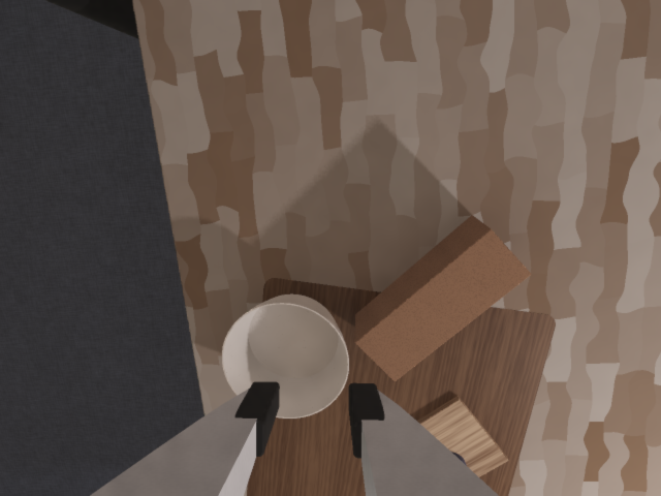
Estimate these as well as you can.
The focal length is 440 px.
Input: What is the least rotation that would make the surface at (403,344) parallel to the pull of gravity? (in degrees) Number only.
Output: 90
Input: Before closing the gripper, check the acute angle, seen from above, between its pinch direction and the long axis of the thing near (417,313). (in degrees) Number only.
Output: 45
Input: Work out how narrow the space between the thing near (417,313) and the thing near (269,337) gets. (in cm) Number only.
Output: 1.2
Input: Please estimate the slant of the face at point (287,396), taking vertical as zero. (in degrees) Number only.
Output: 14
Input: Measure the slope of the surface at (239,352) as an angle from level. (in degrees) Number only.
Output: 76
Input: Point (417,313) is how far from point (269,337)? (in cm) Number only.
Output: 19.7
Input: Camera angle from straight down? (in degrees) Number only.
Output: 15
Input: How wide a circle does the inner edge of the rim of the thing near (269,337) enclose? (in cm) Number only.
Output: 13.9
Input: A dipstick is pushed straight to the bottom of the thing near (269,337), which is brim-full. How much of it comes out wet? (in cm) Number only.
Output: 6.0
